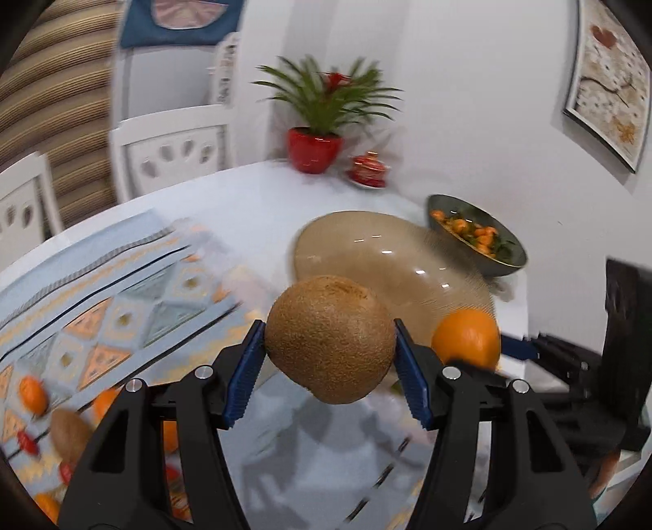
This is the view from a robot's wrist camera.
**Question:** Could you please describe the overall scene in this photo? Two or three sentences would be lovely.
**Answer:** A black gripper with blue pads holds a round brown fruit above a white table partly covered by a patterned cloth. An amber glass plate, a dark bowl of small orange fruits, a plant in a red pot and a small red lidded dish are on the table, with more fruit at the lower left. White chairs stand behind the table, and a framed picture hangs on the wall.

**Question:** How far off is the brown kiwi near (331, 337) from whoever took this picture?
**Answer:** Approx. 88 millimeters.

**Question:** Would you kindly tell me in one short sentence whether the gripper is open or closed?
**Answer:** The gripper is closed around an object.

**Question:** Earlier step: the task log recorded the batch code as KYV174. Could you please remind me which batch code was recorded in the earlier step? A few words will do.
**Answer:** Batch code KYV174

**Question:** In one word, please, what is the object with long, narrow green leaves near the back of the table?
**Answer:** Plant

